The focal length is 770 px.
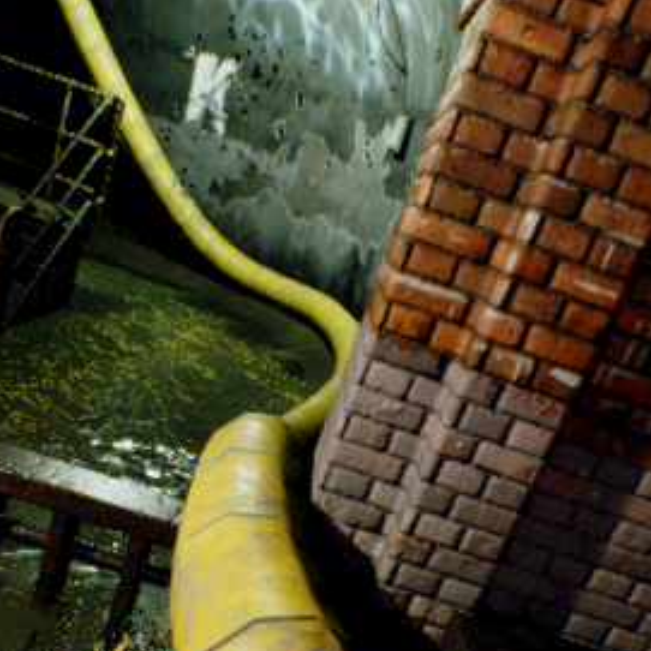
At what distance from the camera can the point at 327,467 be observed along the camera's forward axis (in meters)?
2.52

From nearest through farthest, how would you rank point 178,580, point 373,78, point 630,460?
point 178,580 < point 630,460 < point 373,78

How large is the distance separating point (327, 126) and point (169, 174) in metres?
2.33

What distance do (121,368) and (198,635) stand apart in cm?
575

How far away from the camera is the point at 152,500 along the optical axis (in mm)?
2903

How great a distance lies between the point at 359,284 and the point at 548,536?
25.1ft

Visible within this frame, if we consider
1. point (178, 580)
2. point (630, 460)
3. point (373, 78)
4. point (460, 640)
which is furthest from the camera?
point (373, 78)

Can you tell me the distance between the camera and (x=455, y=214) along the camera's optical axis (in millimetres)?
2407

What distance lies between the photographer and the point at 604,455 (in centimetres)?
243

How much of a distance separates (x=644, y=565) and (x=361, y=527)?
38.0 inches

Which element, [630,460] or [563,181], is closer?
[563,181]

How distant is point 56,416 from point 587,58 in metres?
4.37

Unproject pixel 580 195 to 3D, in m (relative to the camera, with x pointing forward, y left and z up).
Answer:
(2.24, -0.70, 0.33)

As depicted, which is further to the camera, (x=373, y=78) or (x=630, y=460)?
(x=373, y=78)

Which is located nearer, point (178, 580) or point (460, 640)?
point (178, 580)

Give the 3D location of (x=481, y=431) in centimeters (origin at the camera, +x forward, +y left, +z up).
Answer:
(233, -48, -33)

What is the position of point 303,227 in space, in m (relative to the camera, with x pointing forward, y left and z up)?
(11.34, 0.30, 1.25)

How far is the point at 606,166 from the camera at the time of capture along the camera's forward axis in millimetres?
2226

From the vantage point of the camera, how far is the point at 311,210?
11277 mm

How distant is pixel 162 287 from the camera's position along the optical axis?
37.1 ft

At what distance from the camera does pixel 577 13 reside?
2335 millimetres

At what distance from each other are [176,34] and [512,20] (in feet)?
34.1

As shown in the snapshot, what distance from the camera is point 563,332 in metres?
2.29
